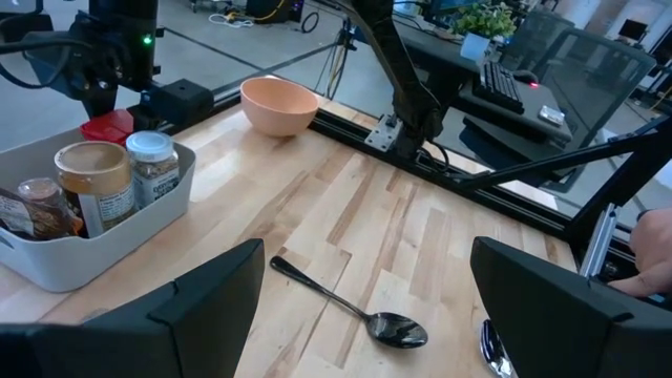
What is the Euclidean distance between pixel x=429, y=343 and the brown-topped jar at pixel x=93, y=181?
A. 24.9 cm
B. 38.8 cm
B.
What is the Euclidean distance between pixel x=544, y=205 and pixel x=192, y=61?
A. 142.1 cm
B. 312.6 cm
B.
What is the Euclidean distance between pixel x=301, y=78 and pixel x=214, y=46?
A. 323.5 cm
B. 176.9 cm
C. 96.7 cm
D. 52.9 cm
C.
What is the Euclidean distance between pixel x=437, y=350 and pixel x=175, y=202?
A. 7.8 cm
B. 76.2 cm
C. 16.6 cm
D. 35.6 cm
D.
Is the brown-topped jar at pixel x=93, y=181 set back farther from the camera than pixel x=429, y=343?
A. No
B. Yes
A.
